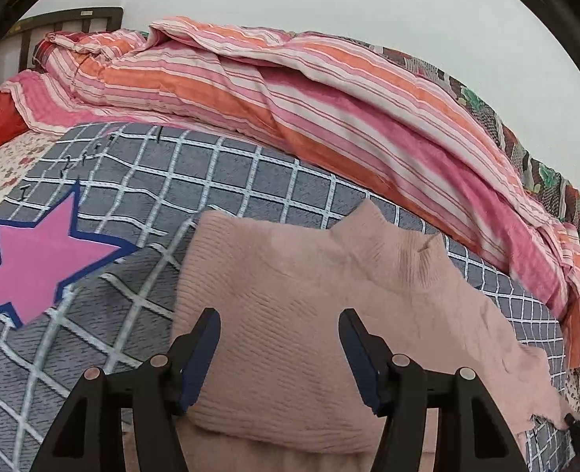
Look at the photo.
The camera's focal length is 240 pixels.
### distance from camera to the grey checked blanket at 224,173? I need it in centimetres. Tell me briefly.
The camera is 24 cm from the grey checked blanket at 224,173.

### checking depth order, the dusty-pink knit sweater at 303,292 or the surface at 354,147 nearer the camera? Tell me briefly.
That would be the dusty-pink knit sweater at 303,292.

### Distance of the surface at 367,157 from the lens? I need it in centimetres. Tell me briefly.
29 cm or so.

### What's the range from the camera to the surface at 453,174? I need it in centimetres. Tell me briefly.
Approximately 27 cm.

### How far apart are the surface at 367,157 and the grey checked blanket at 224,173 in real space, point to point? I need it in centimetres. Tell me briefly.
Around 18 cm.

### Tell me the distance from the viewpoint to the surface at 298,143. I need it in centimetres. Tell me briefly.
Estimated at 30 cm.

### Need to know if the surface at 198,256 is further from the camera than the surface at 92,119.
Nope

